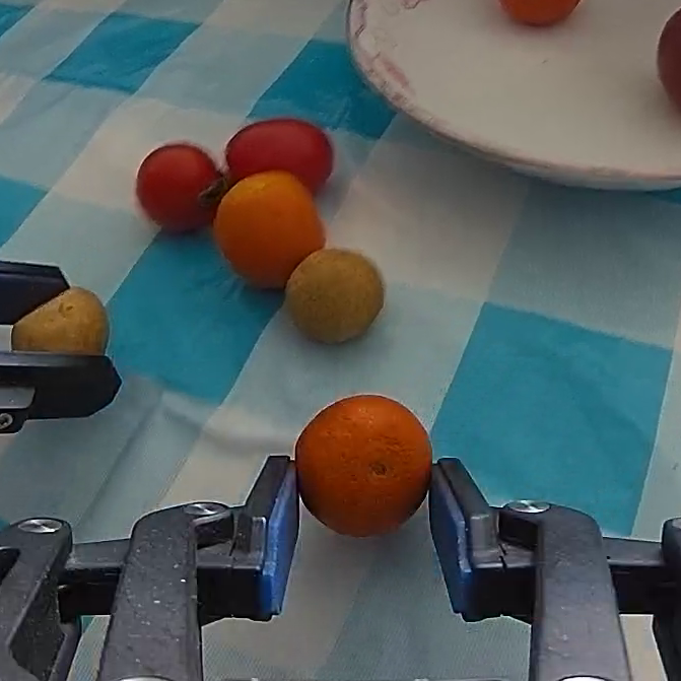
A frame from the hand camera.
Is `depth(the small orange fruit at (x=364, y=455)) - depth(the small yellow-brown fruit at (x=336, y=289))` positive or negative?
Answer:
negative
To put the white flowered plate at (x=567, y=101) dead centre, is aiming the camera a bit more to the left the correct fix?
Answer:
no
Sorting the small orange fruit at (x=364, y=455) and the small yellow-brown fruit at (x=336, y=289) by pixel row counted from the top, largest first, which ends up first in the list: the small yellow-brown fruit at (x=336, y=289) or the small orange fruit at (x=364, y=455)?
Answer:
the small orange fruit
